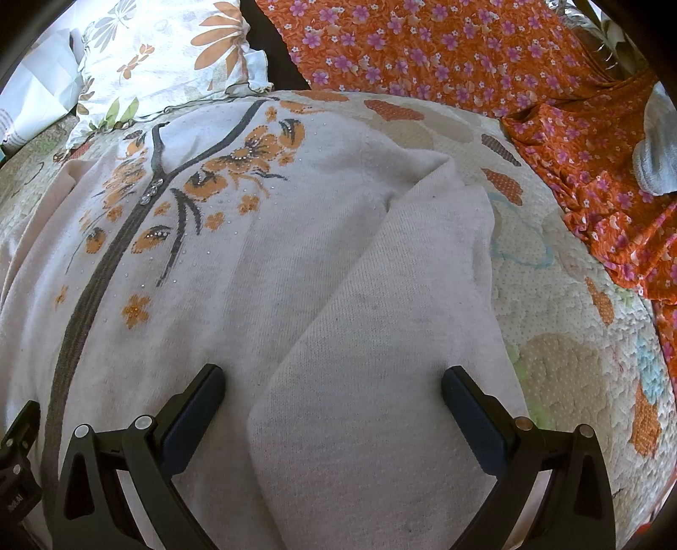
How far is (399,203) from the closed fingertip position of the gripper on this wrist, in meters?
0.10

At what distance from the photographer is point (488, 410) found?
0.07 m

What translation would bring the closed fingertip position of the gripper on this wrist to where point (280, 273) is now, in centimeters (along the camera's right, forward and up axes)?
(-2.9, 0.2, 4.6)

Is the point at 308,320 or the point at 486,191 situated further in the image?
the point at 486,191

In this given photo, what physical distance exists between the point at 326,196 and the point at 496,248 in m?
0.14

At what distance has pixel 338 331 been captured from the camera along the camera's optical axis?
0.10 metres

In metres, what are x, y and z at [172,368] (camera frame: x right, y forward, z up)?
(-0.072, 0.095, -0.034)

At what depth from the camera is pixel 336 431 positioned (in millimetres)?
91

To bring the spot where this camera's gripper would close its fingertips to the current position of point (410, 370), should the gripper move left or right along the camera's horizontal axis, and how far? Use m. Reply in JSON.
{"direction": "right", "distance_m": 0.031}

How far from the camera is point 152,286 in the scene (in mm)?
116

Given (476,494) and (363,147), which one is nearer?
(476,494)

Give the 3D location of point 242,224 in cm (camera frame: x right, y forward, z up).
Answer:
(-5.6, 14.8, 4.1)

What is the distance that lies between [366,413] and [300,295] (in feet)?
0.20

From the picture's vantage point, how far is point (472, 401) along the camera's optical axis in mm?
77

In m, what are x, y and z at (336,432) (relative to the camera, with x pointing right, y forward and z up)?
(0.001, 0.091, -0.055)

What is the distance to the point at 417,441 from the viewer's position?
9.0cm

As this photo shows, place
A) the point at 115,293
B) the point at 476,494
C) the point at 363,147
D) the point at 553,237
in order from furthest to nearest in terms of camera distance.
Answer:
the point at 553,237
the point at 363,147
the point at 115,293
the point at 476,494

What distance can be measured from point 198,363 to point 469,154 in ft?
1.09

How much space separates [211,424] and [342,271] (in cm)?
9.7

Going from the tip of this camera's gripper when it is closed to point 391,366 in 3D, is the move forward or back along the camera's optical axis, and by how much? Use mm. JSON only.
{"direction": "back", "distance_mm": 28}

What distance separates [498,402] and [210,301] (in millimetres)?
131

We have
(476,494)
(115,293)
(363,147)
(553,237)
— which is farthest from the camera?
(553,237)

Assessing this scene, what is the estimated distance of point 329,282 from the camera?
130 mm

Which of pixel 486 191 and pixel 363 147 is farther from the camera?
pixel 486 191

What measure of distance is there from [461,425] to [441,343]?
39 millimetres

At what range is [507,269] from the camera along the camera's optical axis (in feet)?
0.54

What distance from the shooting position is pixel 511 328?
135 millimetres
